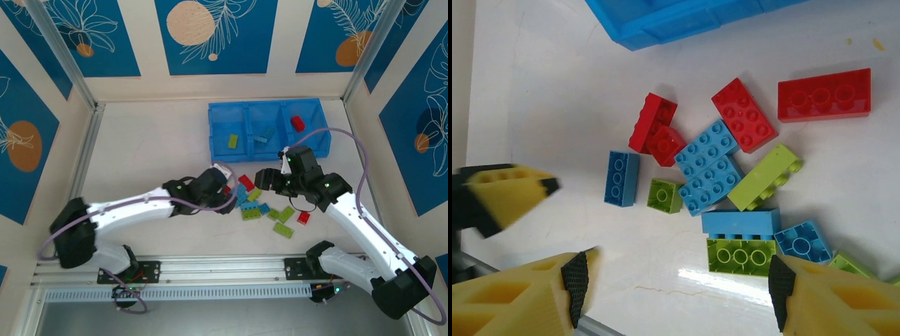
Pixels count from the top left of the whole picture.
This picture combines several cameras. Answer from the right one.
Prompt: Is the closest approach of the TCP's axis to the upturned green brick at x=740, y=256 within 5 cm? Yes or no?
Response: no

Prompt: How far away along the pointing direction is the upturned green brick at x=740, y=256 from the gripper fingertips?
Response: 11.5 cm

